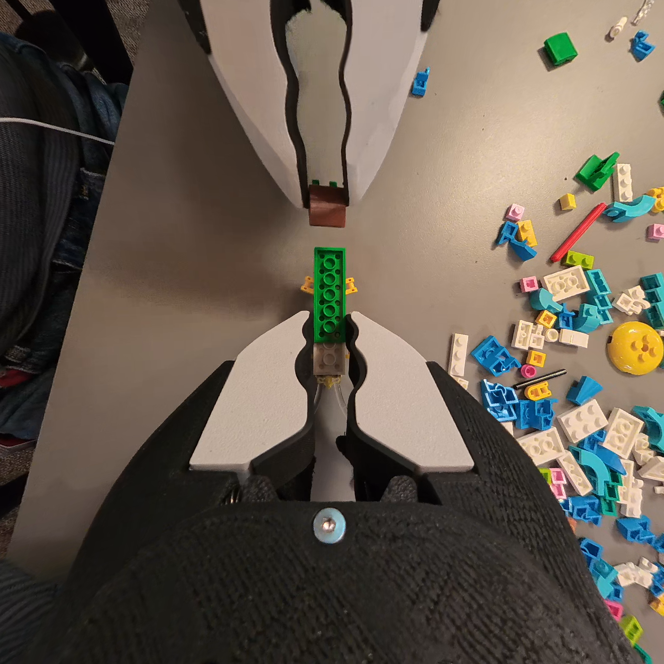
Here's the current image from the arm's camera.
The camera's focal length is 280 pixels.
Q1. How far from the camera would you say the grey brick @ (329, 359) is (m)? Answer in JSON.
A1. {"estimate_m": 0.139}

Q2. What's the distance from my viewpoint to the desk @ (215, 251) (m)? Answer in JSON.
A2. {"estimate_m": 0.164}

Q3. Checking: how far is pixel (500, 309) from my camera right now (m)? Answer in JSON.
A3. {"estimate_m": 0.168}

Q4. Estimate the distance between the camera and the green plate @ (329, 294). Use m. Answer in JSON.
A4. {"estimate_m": 0.139}

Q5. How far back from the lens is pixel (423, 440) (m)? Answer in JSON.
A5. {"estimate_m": 0.068}

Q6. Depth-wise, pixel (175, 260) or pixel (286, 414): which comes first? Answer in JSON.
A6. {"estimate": "pixel (286, 414)"}

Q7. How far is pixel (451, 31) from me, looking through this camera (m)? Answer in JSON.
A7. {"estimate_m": 0.177}

